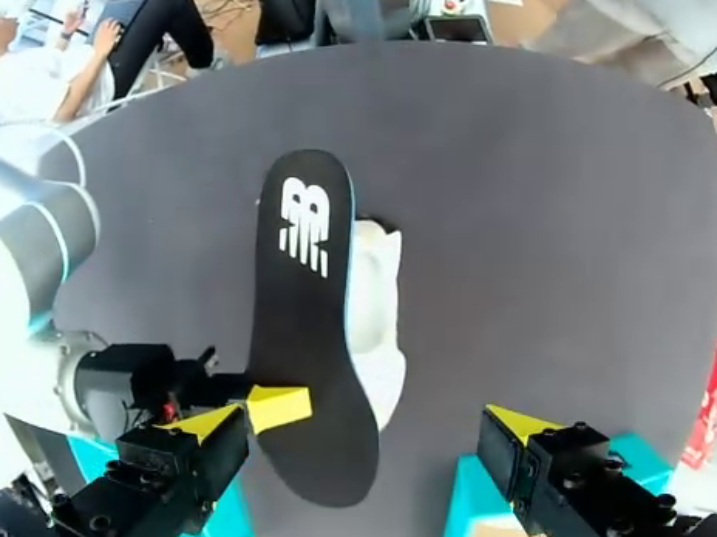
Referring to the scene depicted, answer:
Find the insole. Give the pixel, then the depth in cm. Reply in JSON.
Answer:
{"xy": [306, 327], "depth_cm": 19.4}

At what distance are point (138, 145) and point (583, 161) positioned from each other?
0.753m

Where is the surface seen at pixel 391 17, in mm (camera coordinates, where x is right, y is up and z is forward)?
(87, 701, 709)

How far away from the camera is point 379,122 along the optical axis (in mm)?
422

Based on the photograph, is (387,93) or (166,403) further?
(387,93)

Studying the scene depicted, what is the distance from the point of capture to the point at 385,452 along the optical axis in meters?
0.458

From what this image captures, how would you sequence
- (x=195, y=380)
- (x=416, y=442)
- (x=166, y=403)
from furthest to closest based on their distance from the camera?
1. (x=416, y=442)
2. (x=195, y=380)
3. (x=166, y=403)

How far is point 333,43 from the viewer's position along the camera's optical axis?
0.881 m

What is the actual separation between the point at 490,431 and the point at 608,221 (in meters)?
0.457

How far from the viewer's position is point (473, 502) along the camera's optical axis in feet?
1.095

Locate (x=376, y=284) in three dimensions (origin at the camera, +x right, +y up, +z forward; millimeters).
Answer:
(19, -18, 354)

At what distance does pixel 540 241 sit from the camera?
0.403 m

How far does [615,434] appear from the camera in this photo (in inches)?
15.61

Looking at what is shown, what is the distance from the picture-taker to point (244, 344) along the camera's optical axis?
0.477m

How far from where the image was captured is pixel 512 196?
404mm

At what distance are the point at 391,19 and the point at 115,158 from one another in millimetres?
776

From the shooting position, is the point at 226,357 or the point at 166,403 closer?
the point at 166,403

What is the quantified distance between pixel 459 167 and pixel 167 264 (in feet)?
1.582
